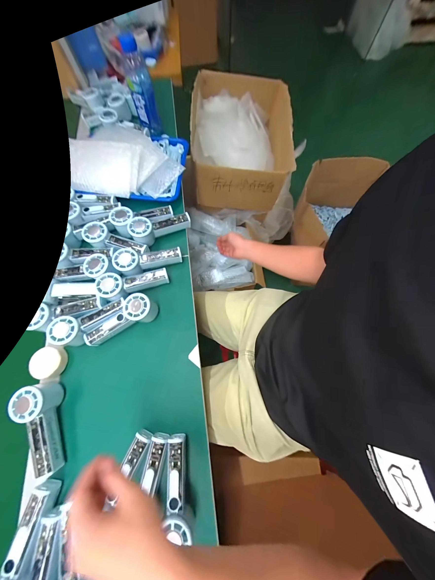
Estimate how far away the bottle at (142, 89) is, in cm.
57.6
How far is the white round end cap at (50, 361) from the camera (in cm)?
41.6
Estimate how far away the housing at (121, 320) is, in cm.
43.3
